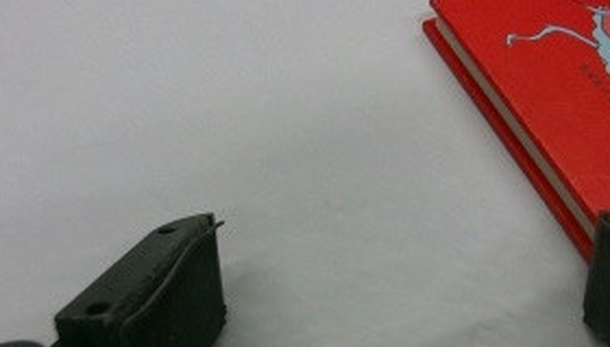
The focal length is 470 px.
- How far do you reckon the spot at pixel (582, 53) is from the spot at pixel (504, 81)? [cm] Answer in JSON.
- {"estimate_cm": 2.4}
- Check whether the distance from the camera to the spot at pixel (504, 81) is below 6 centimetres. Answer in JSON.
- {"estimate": false}
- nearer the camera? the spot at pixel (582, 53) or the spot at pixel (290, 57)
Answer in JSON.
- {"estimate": "spot at pixel (582, 53)"}
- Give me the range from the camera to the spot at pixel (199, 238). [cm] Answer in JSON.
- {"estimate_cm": 8.1}
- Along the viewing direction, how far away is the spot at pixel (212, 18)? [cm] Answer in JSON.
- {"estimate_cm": 15.2}
